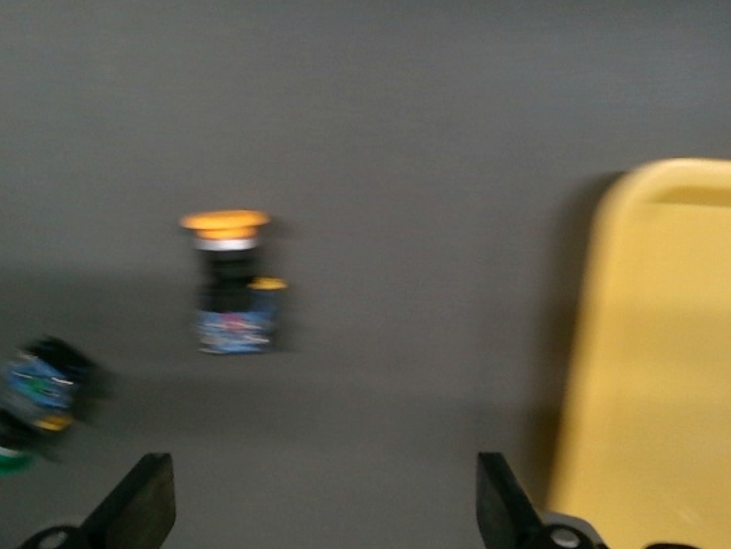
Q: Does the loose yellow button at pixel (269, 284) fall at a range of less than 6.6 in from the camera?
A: No
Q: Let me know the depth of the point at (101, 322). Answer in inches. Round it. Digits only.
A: 12
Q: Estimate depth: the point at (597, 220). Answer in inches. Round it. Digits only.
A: 12
